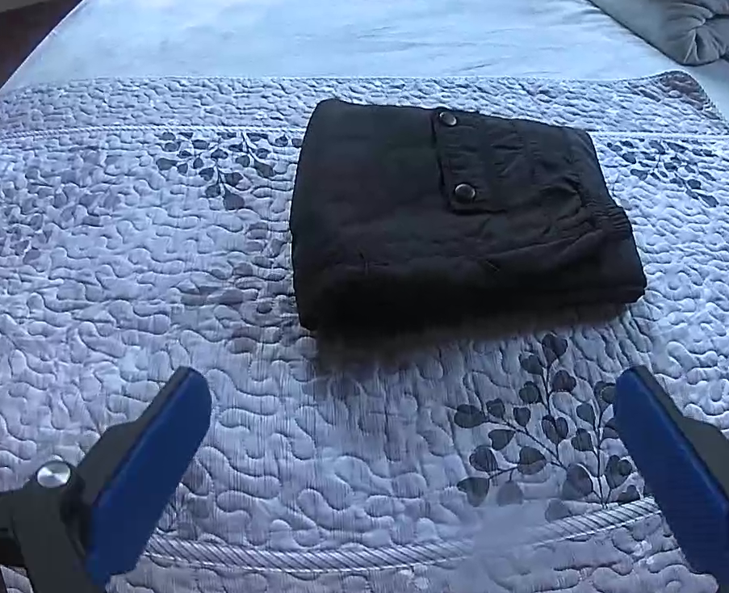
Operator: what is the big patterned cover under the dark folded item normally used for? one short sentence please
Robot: it's used to cover a bed and keep people warm.
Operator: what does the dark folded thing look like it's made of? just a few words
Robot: dark woven fabric
Operator: What is the depth value of the quilted blue bedspread seen at column 248, row 474?
Robot: ~14.3 inches
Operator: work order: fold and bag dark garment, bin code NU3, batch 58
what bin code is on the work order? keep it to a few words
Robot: bin code NU3
Operator: What is the depth value of the spot at pixel column 490, row 94?
Robot: ~27.1 inches
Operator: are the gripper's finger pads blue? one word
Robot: yes
Operator: Say the depth of the spot at pixel column 263, row 553.
Robot: ~12.9 inches
Operator: For this image, determine the depth of the spot at pixel column 380, row 229.
Robot: ~16.3 inches
